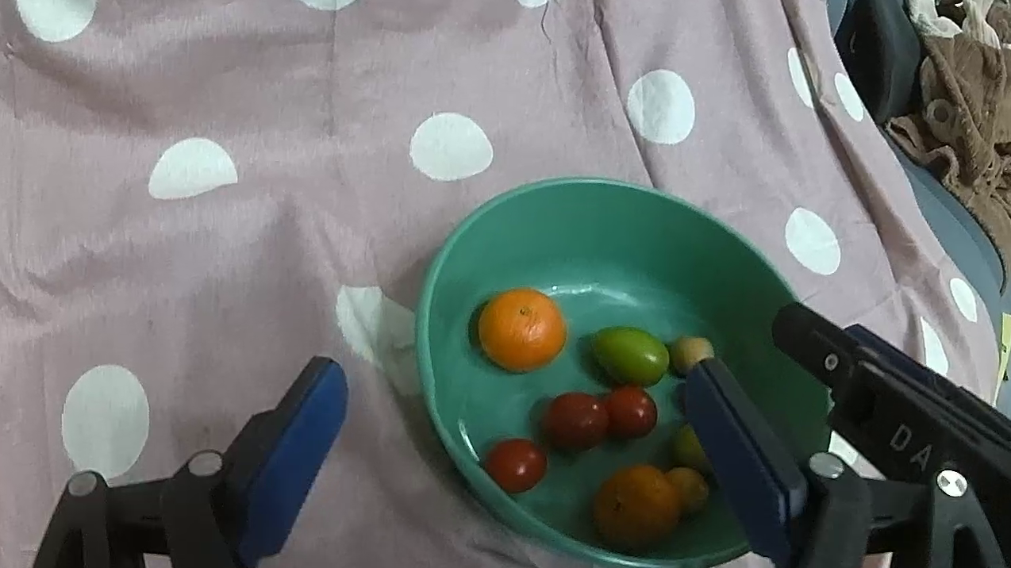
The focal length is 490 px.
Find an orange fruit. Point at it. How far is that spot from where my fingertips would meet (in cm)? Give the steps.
Where the fingertips would meet: at (520, 363), depth ≈ 13.1 cm
Orange fruit: at (521, 326), depth ≈ 24.1 cm
Ahead = object depth - fingertip depth = 24.1 - 13.1 = 11.0 cm
Right of the fingertips ≈ 0.0 cm
Down from the fingertips ≈ 1.0 cm
Straight-line distance = √(ahead² + right² + down²) = √(11.0² + 0.0² + 1.0²) = 11.0 cm
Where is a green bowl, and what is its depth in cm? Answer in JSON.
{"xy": [619, 255], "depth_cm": 29.8}
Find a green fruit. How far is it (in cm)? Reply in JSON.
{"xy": [636, 358], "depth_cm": 25.1}
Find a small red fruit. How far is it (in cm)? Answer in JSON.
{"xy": [632, 412], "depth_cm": 23.3}
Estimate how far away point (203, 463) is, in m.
0.067
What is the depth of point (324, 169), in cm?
33.5
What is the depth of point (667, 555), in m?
0.180
